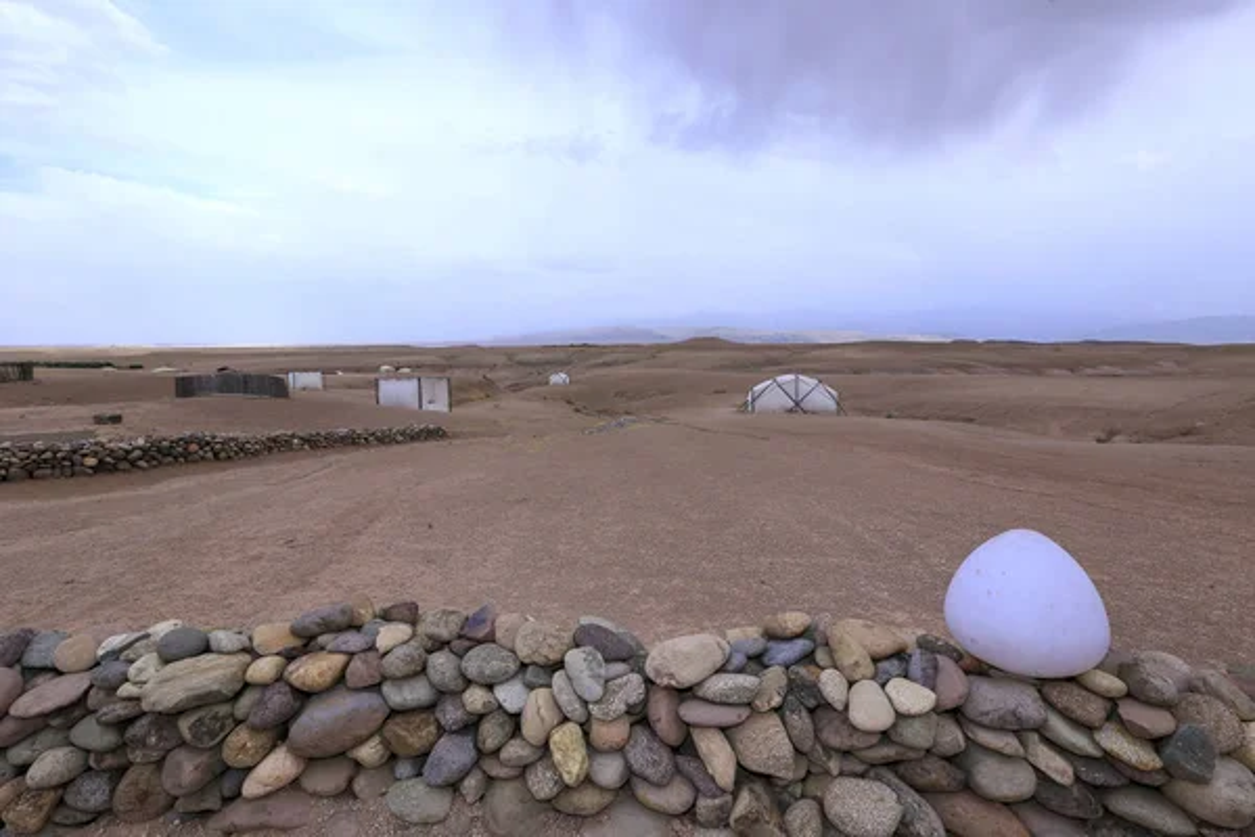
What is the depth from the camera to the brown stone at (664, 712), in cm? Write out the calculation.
Edge pixels: (658, 686), (673, 747)
True span across the view: about 31.6 cm
Span in pixels = sqrt((673 - 658)^2 + (747 - 686)^2) = 63 px
Focal length: about 620 px
Distance = focal length * true span / span in pixels = 620 * 31.6 / 63 = 311.0 cm
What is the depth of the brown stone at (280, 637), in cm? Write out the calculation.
Edge pixels: (250, 642), (303, 639)
True span across the view: about 29.1 cm
Span in pixels = sqrt((303 - 250)^2 + (642 - 639)^2) = 53 px
Distance = focal length * true span / span in pixels = 620 * 29.1 / 53 = 340.4 cm
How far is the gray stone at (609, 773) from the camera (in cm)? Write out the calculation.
Edge pixels: (588, 771), (629, 771)
True span across the view: about 20.2 cm
Span in pixels = 629 - 588 = 41 px
Distance = focal length * true span / span in pixels = 620 * 20.2 / 41 = 305.5 cm
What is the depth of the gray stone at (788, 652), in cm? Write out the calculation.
Edge pixels: (762, 655), (814, 650)
True span across the view: about 28.0 cm
Span in pixels = sqrt((814 - 762)^2 + (655 - 650)^2) = 52 px
Distance = focal length * true span / span in pixels = 620 * 28.0 / 52 = 333.8 cm
